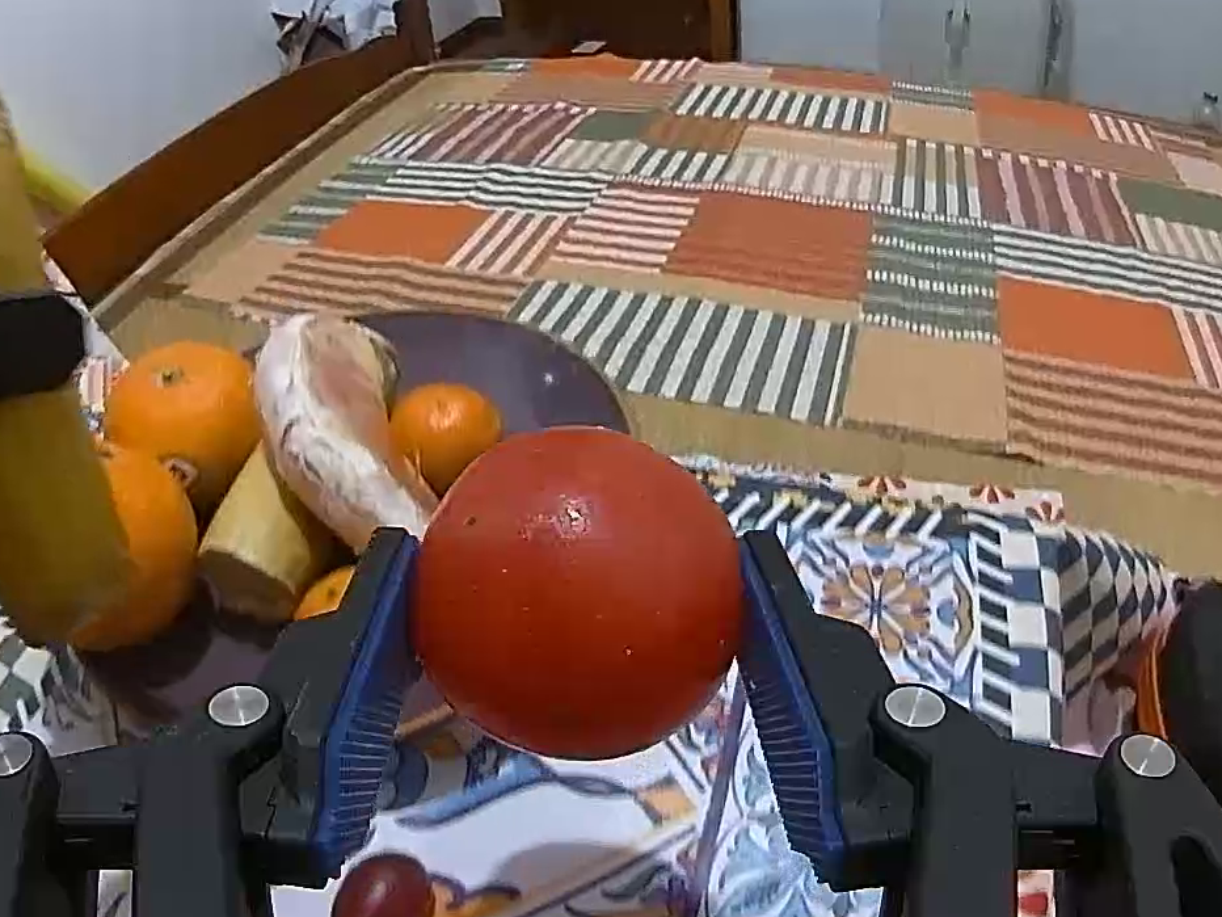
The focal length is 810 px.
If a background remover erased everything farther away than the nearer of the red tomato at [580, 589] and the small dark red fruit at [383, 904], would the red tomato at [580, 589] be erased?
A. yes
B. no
B
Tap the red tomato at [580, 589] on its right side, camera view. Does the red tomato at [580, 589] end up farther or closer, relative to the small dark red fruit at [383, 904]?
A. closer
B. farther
A
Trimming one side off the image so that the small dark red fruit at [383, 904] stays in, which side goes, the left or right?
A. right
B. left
A
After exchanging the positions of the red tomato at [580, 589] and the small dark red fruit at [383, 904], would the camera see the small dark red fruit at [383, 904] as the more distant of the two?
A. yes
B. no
B
